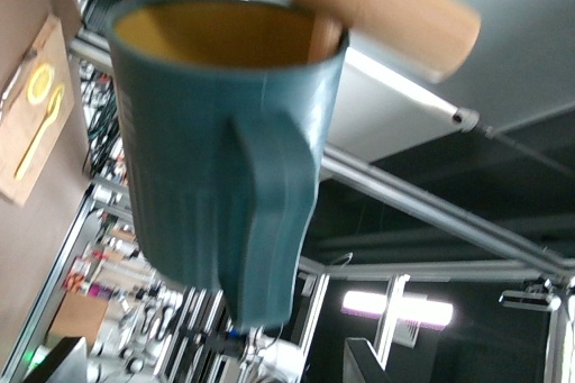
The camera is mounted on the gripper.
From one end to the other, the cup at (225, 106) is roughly 11.5 centimeters.
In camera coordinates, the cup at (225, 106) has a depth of 13.6 centimeters.
